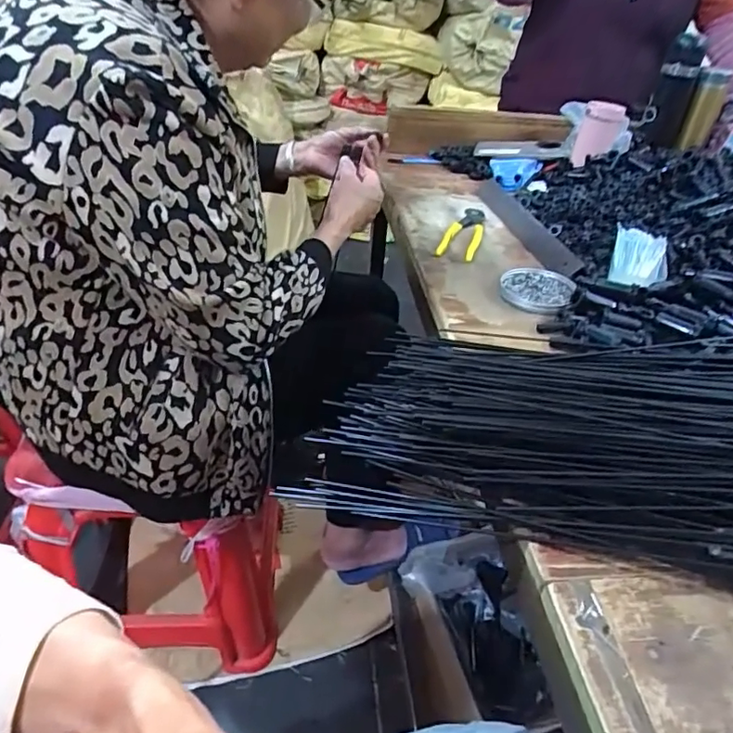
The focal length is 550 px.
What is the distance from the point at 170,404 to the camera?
0.64 metres

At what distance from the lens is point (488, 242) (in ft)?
2.52

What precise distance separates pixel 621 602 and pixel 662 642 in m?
0.03

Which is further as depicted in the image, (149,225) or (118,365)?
(118,365)

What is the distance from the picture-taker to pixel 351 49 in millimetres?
2008

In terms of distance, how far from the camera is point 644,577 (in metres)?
0.36

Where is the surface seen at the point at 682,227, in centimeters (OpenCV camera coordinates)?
(41.5, -18.2, 72.4)

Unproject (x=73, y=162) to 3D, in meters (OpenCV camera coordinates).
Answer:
(-0.257, -0.179, 0.484)

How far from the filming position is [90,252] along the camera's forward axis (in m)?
0.54

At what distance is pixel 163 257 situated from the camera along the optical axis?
0.53 metres

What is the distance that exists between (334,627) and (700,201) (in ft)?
3.10

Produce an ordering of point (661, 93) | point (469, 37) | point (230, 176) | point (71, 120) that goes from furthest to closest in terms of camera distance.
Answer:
point (469, 37), point (661, 93), point (230, 176), point (71, 120)

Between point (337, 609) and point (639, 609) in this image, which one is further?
point (337, 609)

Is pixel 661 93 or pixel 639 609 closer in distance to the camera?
pixel 639 609

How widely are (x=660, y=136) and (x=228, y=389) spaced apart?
0.92 meters

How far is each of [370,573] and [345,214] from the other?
621 millimetres

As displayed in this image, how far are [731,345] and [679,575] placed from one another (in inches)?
10.74

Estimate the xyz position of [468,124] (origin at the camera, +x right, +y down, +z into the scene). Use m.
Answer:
(0.192, -0.456, 1.039)

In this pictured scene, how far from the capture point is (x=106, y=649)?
0.798 feet

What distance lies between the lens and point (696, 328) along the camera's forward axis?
569 mm

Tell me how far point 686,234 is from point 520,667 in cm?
66.6

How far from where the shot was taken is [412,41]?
1934 mm

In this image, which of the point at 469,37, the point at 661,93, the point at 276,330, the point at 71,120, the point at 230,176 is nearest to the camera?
the point at 71,120
